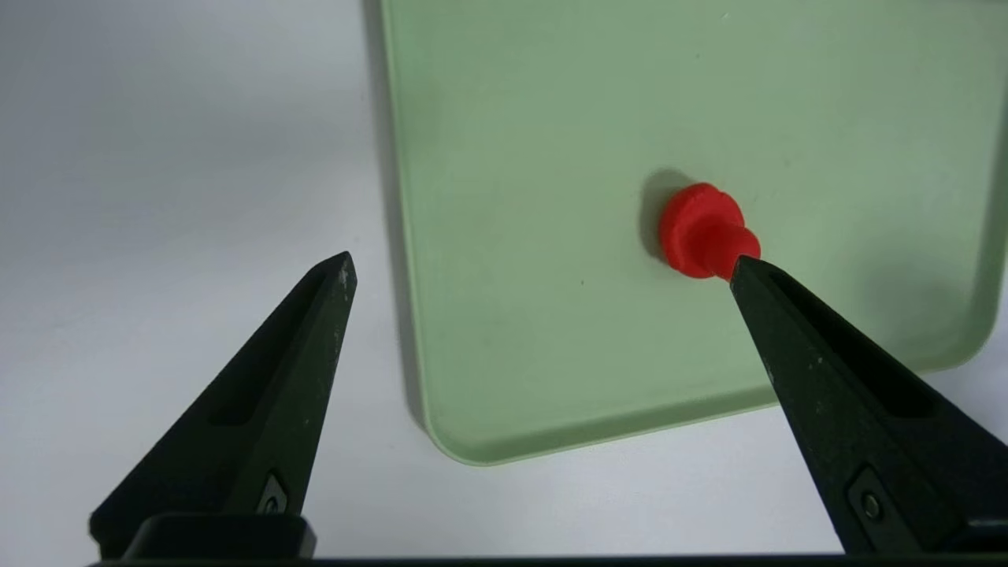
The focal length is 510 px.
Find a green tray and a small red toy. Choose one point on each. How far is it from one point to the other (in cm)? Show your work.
Green tray: pixel (820, 105), depth ≈ 27.9 cm
Small red toy: pixel (705, 237), depth ≈ 24.3 cm
Offset in the image plane ≈ 11.1 cm
Depth offset = 27.9 − 24.3 = 3.6 cm
Total distance = √(offset in the image plane² + depth offset²) = √(11.1² + 3.6²) = 11.7 cm
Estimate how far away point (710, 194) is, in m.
0.247
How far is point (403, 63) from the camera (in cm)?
22.0
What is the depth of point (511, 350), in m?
0.258
